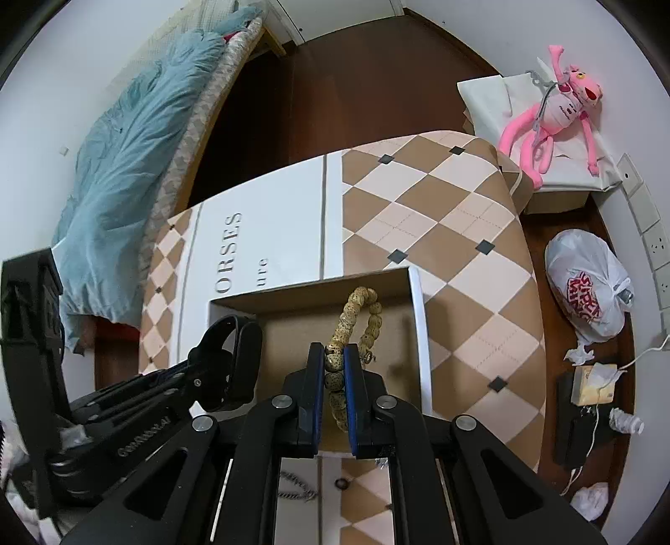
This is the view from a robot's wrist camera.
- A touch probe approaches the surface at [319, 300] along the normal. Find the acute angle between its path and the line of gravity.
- 86°
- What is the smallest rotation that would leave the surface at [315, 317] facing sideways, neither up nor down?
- 86°
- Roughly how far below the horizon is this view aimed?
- 62°
